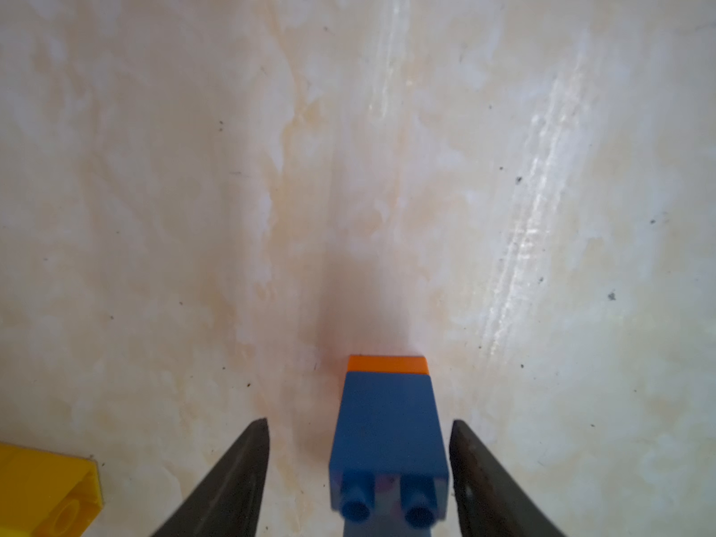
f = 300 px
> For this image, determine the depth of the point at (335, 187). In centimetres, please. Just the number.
10.5
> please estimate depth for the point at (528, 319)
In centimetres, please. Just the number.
11.5
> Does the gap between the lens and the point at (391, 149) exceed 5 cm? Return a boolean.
true
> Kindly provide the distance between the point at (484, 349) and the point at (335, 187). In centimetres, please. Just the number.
8.3
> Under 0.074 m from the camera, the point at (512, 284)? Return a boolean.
false
